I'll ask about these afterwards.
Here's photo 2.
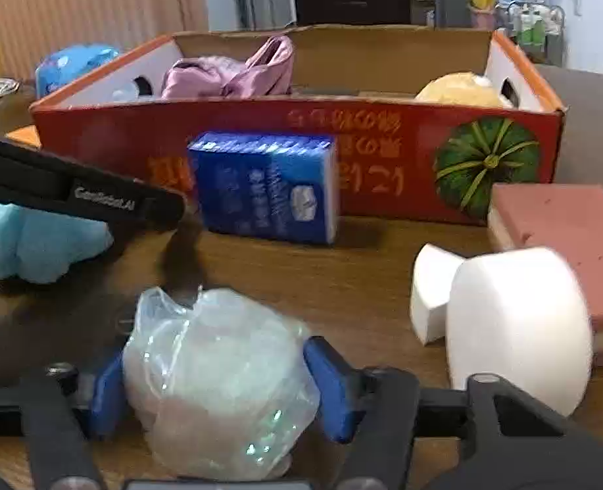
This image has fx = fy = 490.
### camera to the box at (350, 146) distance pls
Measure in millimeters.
Along the camera's viewing axis, the box at (350, 146) is 255 mm out.

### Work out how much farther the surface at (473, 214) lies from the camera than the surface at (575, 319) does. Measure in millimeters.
The range offset of the surface at (473, 214) beyond the surface at (575, 319) is 134 mm.

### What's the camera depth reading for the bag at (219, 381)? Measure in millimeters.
Measured from the camera, the bag at (219, 381) is 117 mm away.

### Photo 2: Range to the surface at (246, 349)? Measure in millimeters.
The depth of the surface at (246, 349) is 126 mm.

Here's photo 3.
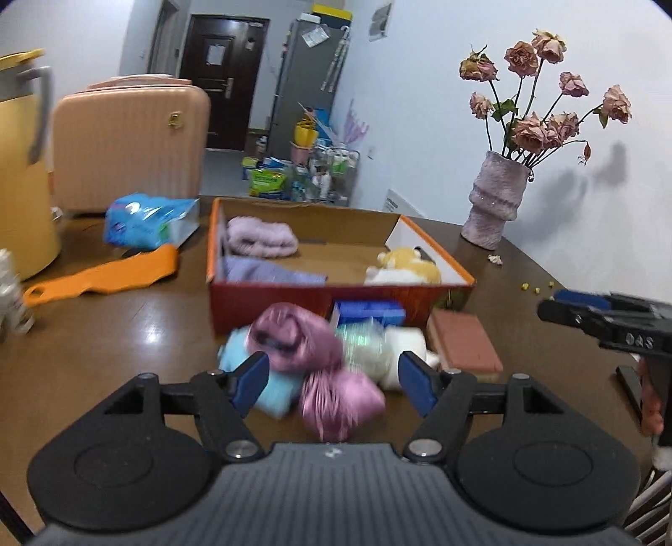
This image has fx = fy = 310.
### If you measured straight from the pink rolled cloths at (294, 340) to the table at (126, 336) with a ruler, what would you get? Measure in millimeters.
Measured point to point, the pink rolled cloths at (294, 340) and the table at (126, 336) are 191 mm apart.

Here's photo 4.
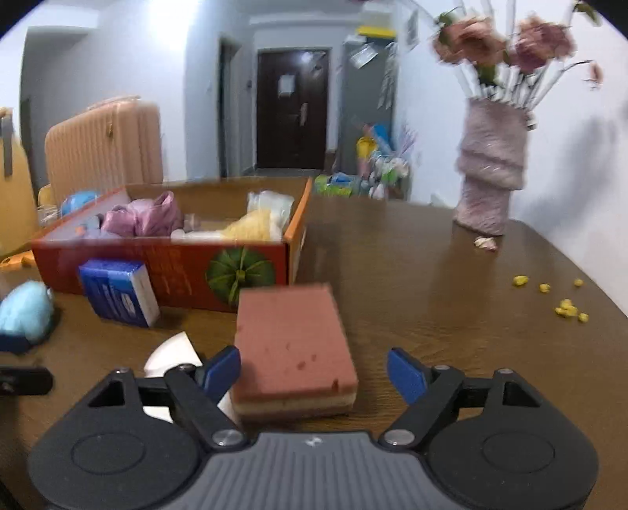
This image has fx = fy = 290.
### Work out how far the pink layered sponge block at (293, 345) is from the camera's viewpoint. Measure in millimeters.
The distance between the lens and the pink layered sponge block at (293, 345) is 176 mm.

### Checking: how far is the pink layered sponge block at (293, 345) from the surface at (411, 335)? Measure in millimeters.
Going straight from the pink layered sponge block at (293, 345) to the surface at (411, 335) covers 111 mm.

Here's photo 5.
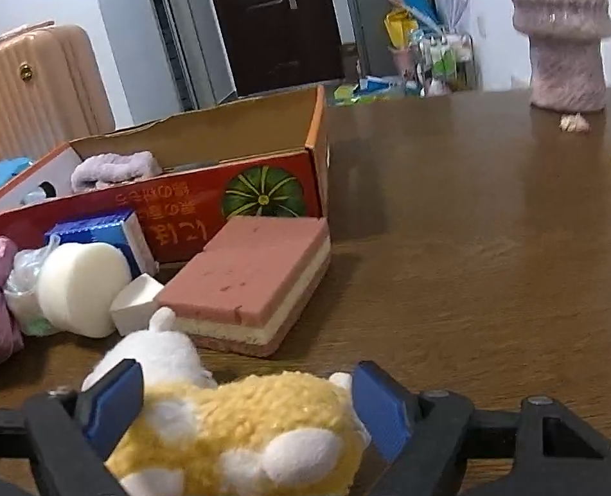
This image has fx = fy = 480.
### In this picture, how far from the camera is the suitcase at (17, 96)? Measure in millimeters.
From the lens, the suitcase at (17, 96) is about 592 mm away.

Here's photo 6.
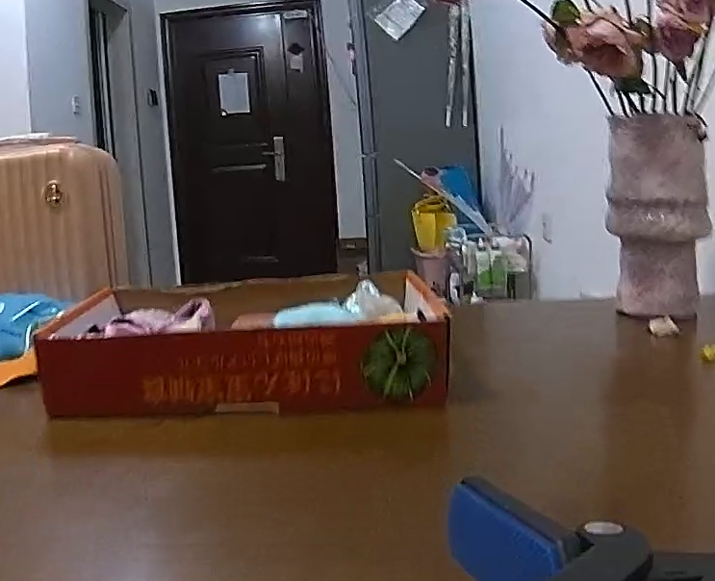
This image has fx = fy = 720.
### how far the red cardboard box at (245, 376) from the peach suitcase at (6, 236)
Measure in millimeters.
The direct distance between the red cardboard box at (245, 376) and the peach suitcase at (6, 236) works out to 453 mm.

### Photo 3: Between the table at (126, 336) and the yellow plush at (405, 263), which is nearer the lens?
Looking at the yellow plush at (405, 263) and the table at (126, 336), the camera sits closer to the table.

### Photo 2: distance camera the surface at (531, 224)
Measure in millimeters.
The range from the camera to the surface at (531, 224) is 209 mm.

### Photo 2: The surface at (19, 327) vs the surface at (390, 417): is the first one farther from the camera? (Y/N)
Y.

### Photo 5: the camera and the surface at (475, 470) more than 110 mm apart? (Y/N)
Y.

